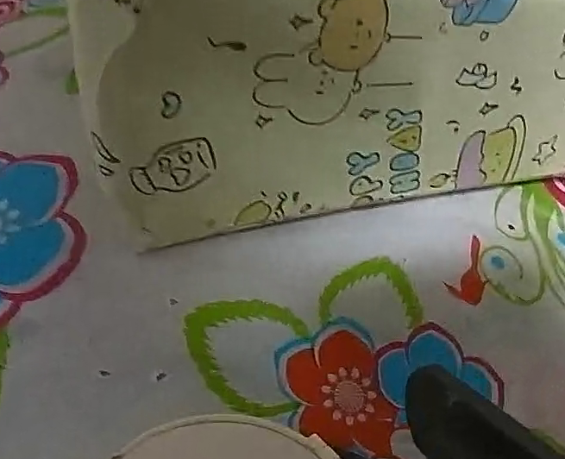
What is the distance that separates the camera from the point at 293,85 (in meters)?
0.14

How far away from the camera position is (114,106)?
12.2 cm

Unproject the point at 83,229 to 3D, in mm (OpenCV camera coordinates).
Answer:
(-70, -2, 178)

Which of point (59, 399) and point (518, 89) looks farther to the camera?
point (518, 89)

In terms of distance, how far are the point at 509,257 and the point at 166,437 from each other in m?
0.14

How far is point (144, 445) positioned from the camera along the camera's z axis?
0.385 ft

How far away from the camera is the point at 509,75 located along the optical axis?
0.16 metres

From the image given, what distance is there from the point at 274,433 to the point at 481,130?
0.12 meters

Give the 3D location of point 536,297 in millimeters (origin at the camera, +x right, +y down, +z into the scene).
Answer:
(92, 21, 176)

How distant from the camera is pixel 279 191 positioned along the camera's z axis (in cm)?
16.6

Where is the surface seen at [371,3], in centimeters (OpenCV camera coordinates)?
(2.2, -5.6, 12.0)

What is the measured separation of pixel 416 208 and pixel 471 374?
0.07 metres

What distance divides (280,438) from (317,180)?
8.2 cm

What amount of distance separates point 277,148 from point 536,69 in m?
0.09

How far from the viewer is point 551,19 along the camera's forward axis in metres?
0.14

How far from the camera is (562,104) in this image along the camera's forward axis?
177 mm

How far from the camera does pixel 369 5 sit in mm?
120

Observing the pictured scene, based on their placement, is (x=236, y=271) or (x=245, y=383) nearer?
(x=245, y=383)

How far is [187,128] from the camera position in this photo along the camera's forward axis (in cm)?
13.5

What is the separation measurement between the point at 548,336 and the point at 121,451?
0.14 meters

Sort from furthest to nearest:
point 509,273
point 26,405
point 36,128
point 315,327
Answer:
1. point 36,128
2. point 509,273
3. point 315,327
4. point 26,405

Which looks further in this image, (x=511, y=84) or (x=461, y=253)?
(x=461, y=253)

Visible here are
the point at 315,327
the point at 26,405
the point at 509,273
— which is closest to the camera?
the point at 26,405
